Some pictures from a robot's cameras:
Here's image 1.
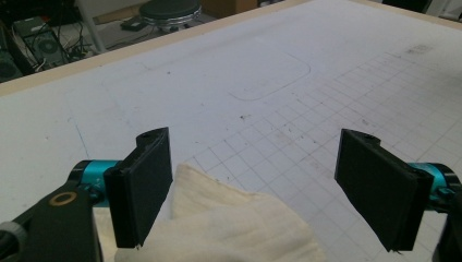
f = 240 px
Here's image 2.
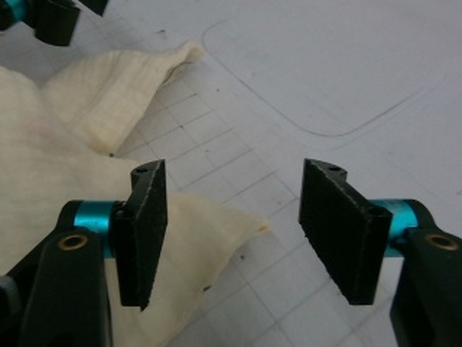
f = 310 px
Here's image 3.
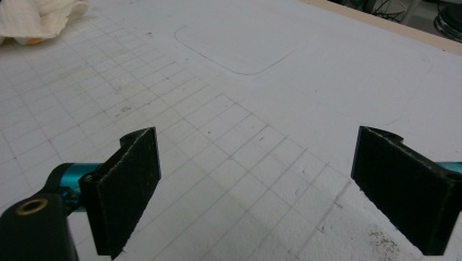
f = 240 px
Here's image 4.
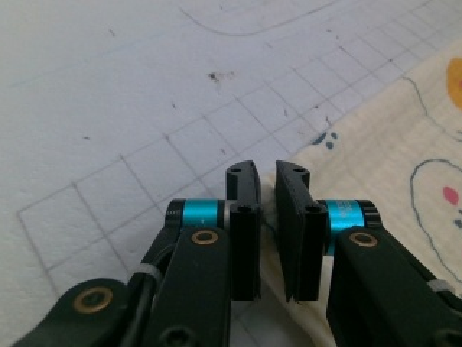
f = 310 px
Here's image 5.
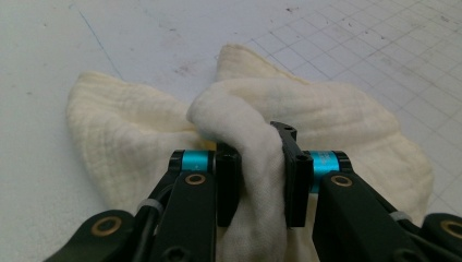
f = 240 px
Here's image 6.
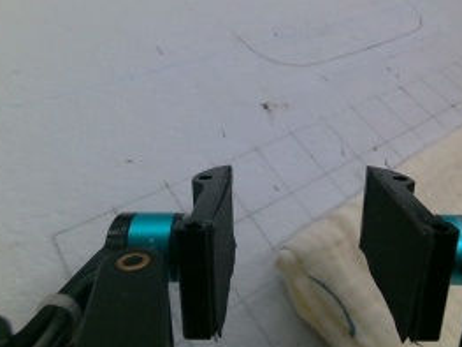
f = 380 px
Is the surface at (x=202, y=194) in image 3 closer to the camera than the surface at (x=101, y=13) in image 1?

yep

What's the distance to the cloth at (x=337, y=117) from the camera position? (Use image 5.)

approx. 5 inches

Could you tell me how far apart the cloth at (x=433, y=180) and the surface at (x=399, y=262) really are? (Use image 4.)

approx. 3 inches

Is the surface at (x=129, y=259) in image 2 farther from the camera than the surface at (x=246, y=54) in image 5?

nope

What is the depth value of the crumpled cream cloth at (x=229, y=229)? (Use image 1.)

approx. 7 inches

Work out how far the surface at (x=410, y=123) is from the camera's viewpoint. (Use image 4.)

approx. 6 inches

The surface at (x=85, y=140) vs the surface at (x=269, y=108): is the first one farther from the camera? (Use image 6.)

nope

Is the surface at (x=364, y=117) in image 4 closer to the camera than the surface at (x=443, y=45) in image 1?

yep

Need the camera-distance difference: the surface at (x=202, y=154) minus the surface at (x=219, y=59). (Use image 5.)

approx. -4 inches

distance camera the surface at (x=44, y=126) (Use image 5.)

approx. 6 inches

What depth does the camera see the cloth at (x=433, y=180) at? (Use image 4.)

approx. 5 inches

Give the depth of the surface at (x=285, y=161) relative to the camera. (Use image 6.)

approx. 6 inches

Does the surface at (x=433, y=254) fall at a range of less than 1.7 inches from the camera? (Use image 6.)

nope

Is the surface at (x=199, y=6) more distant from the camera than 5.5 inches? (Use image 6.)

yep

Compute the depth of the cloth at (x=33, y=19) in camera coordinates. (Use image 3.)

approx. 11 inches

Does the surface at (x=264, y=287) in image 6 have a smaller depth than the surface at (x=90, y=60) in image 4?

yep

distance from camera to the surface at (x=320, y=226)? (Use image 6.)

approx. 5 inches

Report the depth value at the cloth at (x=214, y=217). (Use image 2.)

approx. 5 inches

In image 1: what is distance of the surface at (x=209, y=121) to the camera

approx. 11 inches

